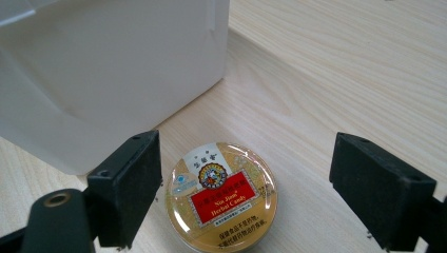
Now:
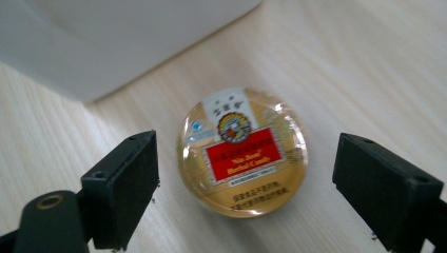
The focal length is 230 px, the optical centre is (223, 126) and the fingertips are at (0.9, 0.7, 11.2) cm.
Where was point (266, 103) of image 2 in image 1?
[236, 152]
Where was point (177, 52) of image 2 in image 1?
[159, 122]
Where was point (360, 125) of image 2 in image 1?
[318, 161]
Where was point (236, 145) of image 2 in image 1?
[216, 190]
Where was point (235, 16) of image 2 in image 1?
[203, 90]
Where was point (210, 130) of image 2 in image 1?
[192, 180]
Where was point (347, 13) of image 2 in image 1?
[289, 77]
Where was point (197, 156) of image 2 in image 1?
[184, 204]
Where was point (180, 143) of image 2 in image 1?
[168, 195]
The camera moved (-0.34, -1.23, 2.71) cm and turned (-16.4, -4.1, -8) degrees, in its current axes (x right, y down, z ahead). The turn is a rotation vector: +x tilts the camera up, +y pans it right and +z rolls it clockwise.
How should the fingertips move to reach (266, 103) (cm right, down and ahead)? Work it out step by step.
In image 1: (236, 152)
Lens distortion: small
With the camera's turn undone = (236, 152) rotated by (16.4, 4.1, 8) degrees = (254, 89)
Shift in y = 89 - 103 = -14 px
Pixels from centre = 89 - 126 = -37 px
Depth = (focal length * move down - pixels from centre * move ahead) / shift = (230 * (-1.23) - (-37) * 2.71) / (-14) = (-282.9 - (-100.27)) / (-14) = -182.63 / (-14) = 13.0 cm
Right of the camera = (x - centre x) * depth / focal length = (266 - 223) * 13.0 / 230 = 2.4 cm
Down from the camera = (y - centre y) * depth / focal length = (103 - 126) * 13.0 / 230 = -1.3 cm
Offset = (right, down, depth) - fingertips = (2.4, -1.3, 13.0) - (0.9, 0.7, 11.2) = (1.5, -2.0, 1.8) cm
Is that point where the fingertips would close? no
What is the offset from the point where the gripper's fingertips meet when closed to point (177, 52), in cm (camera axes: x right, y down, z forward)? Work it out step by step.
In image 1: (159, 122)
Lens distortion: small
With the camera's turn undone = (159, 122) rotated by (16.4, 4.1, 8) degrees = (180, 47)
Shift in y = 47 - 52 = -5 px, too small to triangulate
Depth ≈ 15.7 cm
Right of the camera = (x - centre x) * depth / focal length = (177 - 223) * 15.7 / 230 = -3.1 cm
Down from the camera = (y - centre y) * depth / focal length = (52 - 126) * 15.7 / 230 = -5.1 cm
Offset = (right, down, depth) - fingertips = (-3.1, -5.1, 15.7) - (0.9, 0.7, 11.2) = (-4.0, -5.8, 4.5) cm
Is that point where the fingertips would close? no
